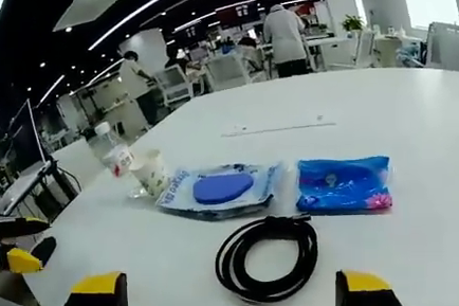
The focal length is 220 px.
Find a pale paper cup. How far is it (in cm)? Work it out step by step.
Pixel: (148, 168)
Opposite edges: (139, 183), (163, 163)
Size in pixels = sqrt((163 - 139)^2 + (183 - 163)^2) = 31 px
True size: about 5.9 cm
Depth = focal length * true size / size in pixels = 220 * 5.9 / 31 = 41.9 cm
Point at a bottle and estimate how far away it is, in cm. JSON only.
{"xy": [111, 149], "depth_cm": 40.7}
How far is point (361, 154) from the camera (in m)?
0.334
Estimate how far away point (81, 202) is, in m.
0.559
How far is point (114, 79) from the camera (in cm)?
478.9
